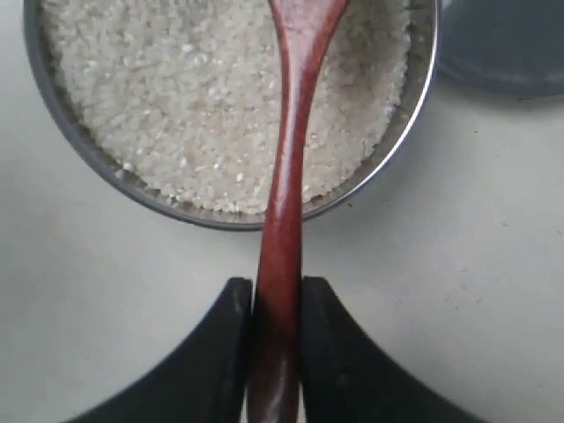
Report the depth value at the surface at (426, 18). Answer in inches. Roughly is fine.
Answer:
6 inches.
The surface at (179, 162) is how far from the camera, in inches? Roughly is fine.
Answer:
6 inches.
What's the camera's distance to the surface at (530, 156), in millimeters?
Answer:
240 millimeters.
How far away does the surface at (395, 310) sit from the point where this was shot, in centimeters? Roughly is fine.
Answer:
24 centimeters.
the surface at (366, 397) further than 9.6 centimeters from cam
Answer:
No.
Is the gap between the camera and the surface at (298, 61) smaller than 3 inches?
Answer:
No.
